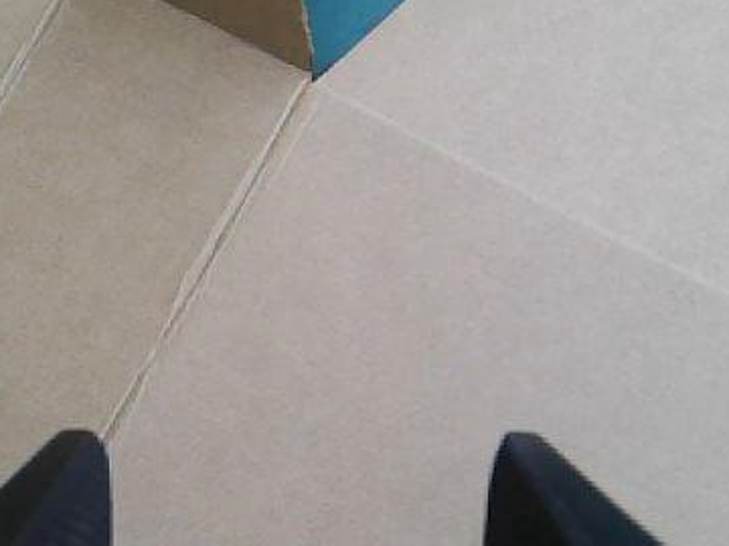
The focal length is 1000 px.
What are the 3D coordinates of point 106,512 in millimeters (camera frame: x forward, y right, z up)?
(117, -30, -28)

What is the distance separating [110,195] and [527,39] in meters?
0.154

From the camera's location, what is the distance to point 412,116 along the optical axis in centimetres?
34.4

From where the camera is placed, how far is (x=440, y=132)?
0.344 m

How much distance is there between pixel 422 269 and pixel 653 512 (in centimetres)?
10.4

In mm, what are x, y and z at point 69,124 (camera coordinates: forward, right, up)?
(349, -105, 53)

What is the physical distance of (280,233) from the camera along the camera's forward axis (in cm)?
34.2

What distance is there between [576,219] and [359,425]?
9.9 cm

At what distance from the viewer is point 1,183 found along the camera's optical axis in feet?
1.140

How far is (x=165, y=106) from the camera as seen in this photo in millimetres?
348

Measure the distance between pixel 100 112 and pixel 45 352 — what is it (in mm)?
87

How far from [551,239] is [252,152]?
106mm

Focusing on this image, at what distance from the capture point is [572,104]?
34.3 cm

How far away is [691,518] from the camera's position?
32.6cm

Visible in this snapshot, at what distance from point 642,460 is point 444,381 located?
6.6cm

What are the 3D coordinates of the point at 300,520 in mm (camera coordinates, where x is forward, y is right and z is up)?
(330, -21, -81)

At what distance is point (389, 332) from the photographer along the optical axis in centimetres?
33.7

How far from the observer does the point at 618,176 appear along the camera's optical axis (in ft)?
1.115
